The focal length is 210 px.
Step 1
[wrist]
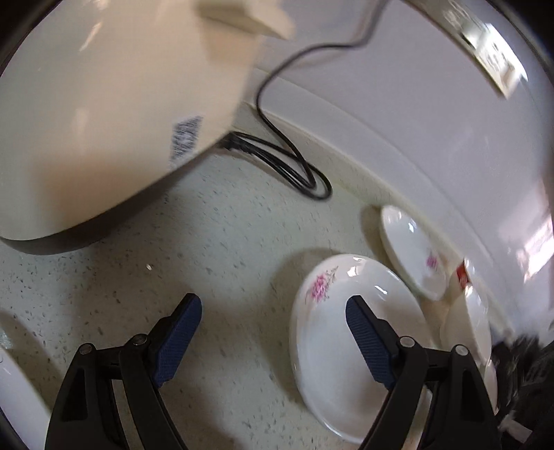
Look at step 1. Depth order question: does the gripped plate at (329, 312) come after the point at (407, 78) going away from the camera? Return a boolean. False
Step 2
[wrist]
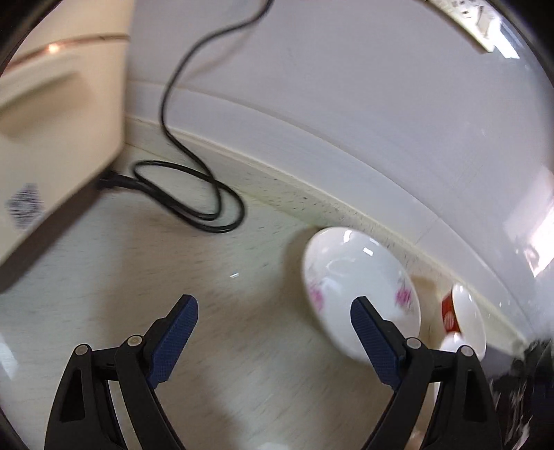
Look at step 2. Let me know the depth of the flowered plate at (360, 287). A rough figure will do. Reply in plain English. Somewhere near 18 centimeters.
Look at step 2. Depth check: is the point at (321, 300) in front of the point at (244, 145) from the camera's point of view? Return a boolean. True
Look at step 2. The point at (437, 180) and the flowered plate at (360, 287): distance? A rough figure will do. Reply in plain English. Estimated: 14 centimeters.
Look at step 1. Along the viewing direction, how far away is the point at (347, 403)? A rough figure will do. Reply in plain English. It's about 11 centimeters away.
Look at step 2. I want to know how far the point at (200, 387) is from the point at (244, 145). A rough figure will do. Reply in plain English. Somewhere around 21 centimeters.
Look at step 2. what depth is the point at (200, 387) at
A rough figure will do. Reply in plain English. That's 9 centimeters.
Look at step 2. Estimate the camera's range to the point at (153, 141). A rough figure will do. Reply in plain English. 20 centimeters, roughly.
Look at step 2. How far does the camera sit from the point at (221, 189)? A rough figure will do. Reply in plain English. 20 centimeters or so.
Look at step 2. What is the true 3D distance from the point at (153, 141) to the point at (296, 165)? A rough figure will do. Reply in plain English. They're about 17 centimeters apart.
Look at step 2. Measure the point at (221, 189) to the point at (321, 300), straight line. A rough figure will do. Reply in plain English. Somewhere around 14 centimeters.
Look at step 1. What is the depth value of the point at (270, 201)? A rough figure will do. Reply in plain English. About 20 centimeters from the camera.
